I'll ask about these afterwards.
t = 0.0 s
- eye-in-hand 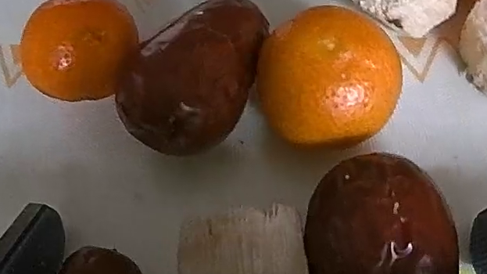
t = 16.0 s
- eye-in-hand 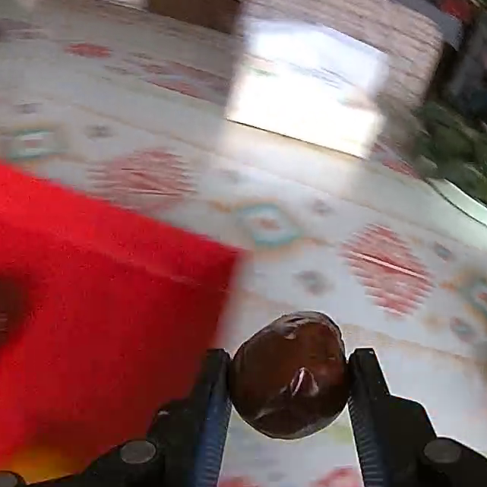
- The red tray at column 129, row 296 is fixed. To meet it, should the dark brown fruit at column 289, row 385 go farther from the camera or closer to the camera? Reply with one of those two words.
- farther
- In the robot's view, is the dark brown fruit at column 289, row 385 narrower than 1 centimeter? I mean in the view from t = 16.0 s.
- no
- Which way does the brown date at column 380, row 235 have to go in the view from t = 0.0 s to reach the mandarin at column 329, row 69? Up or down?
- up
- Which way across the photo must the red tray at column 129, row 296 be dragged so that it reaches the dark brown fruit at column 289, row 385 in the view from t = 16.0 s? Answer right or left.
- right
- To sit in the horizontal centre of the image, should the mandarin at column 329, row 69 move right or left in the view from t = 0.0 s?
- left
